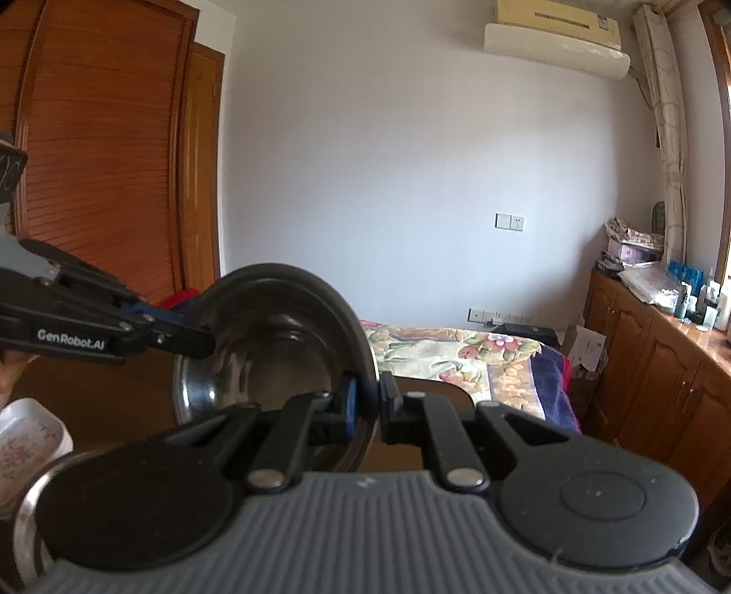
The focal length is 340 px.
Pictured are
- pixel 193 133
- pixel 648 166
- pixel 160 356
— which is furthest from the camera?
pixel 193 133

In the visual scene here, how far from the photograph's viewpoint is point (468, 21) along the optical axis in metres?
1.38

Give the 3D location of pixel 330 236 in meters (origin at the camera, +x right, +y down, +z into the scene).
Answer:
(-0.252, -0.390, 2.010)

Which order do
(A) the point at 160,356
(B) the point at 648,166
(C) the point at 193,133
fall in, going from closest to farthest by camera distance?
(A) the point at 160,356 < (B) the point at 648,166 < (C) the point at 193,133

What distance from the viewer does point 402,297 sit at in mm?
2021

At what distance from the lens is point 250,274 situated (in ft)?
0.49

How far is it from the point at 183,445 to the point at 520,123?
196.7cm

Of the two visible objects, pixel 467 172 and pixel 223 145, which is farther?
pixel 223 145

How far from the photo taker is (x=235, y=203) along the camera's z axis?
6.870 ft

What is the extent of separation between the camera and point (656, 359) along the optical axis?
0.95 metres

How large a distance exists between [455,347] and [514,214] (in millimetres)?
947

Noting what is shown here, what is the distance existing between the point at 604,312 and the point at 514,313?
55.5cm

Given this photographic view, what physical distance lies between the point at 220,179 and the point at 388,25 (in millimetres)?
1496

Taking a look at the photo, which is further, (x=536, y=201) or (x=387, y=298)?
(x=387, y=298)

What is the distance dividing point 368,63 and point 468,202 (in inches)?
39.98

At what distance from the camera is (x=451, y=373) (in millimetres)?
1047

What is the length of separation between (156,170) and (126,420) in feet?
3.59

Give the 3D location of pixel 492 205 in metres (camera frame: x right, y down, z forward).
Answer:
(0.658, -0.524, 1.722)

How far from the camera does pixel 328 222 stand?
6.511ft

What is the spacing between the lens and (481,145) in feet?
5.35

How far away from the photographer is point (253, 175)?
200.0 cm

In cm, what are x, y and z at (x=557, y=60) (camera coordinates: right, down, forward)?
(102.0, -132.5, 129.5)

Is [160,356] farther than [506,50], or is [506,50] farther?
[506,50]
